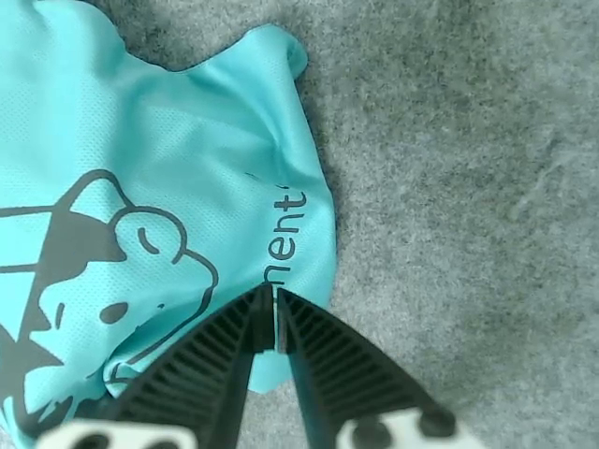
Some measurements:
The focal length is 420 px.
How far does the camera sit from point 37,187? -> about 146 millimetres
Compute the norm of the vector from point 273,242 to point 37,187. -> about 92 millimetres
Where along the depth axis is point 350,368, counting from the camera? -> about 95 millimetres
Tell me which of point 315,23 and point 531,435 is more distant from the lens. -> point 531,435
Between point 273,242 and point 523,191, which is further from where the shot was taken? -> point 523,191
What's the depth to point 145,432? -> about 73 millimetres
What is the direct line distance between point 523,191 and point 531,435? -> about 153 millimetres
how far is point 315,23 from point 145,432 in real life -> about 193 millimetres
